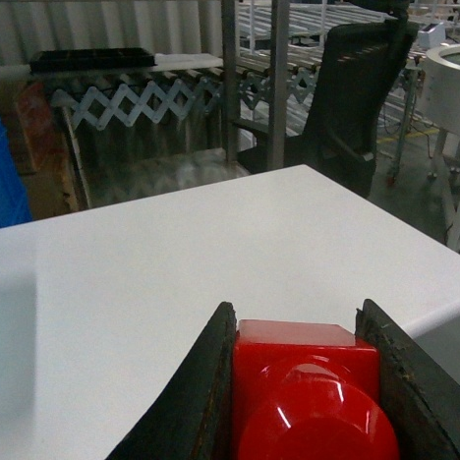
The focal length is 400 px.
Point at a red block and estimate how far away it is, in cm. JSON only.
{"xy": [308, 385], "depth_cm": 7.0}
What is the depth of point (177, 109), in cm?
170.1
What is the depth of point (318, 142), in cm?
142.9
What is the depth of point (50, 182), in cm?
112.3
